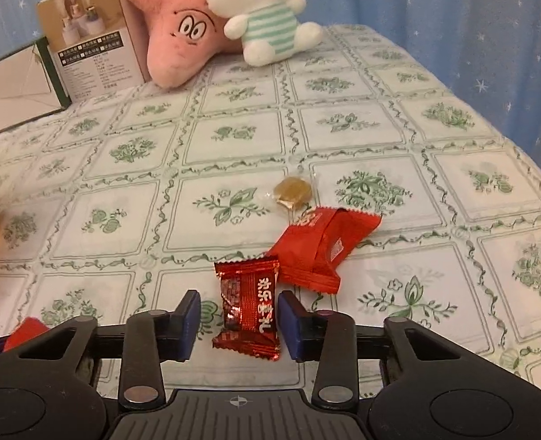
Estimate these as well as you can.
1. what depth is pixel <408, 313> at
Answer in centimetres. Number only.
16.1
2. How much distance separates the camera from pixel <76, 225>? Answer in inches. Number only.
9.3
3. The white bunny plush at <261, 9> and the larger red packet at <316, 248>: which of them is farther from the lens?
white bunny plush
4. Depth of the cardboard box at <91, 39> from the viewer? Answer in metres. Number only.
0.375
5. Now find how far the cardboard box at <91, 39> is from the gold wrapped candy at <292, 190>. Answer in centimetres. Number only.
38.8
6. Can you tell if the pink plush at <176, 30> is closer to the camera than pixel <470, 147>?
No
